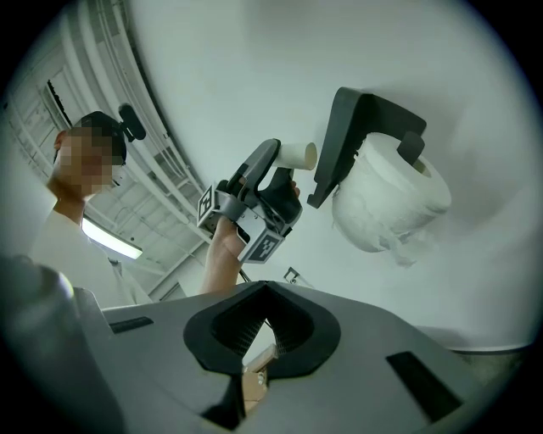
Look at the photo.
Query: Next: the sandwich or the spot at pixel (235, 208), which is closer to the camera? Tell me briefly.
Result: I can't spot any sandwich.
Query: How far from the spot at pixel (253, 199) is the holder seen at (356, 136)? Tell me briefly.
Result: roughly 15.0cm
